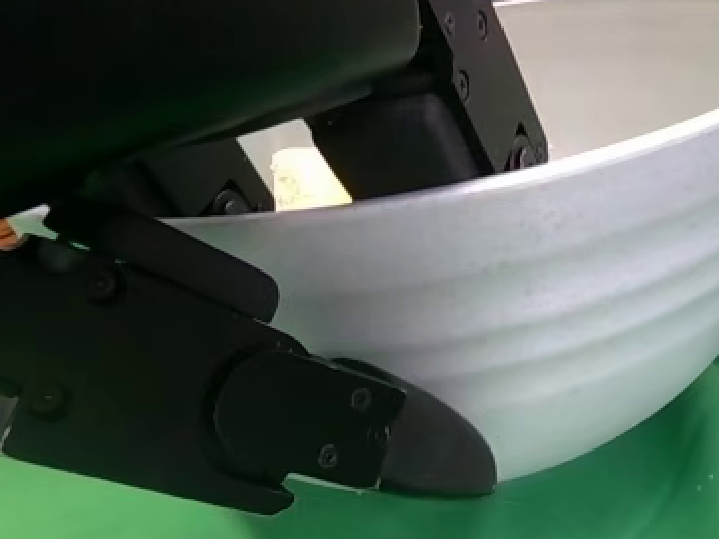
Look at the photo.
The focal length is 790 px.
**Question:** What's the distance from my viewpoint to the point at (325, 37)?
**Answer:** 9.0 centimeters

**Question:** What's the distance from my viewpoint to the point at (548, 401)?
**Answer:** 15.2 centimeters

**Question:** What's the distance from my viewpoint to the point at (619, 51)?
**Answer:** 28.4 centimeters

